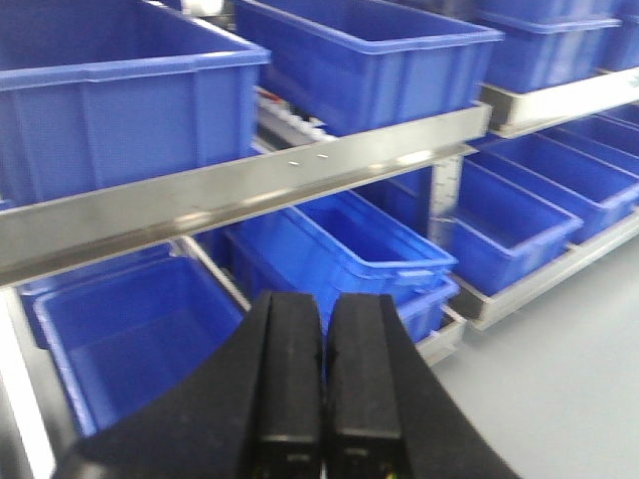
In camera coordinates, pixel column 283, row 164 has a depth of 779 millimeters.
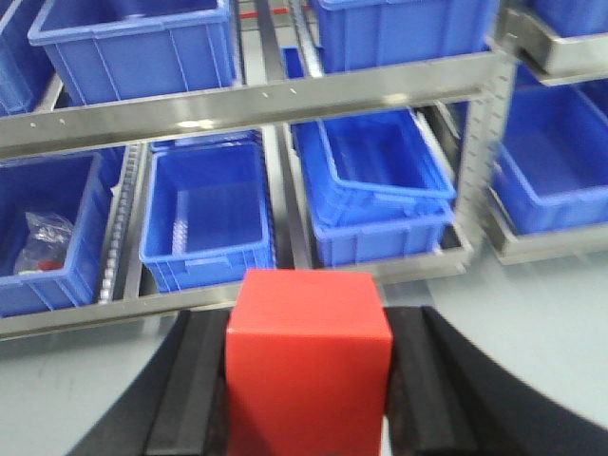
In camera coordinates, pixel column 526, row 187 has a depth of 1226 millimeters.
